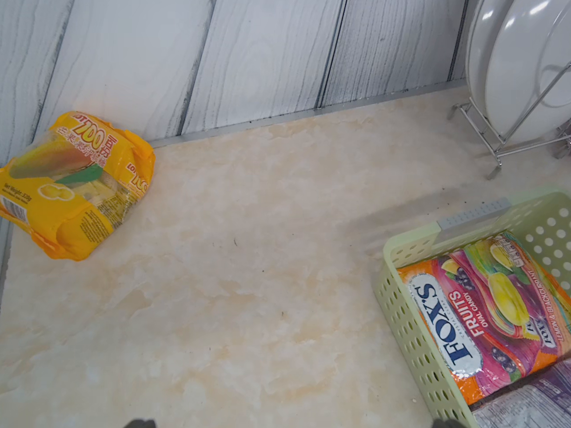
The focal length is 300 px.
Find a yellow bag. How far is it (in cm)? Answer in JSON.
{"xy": [65, 191], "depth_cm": 34.3}
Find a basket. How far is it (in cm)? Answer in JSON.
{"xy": [563, 234], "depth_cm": 30.9}
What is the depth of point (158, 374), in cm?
31.1
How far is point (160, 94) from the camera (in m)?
0.416
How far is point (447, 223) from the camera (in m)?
0.288
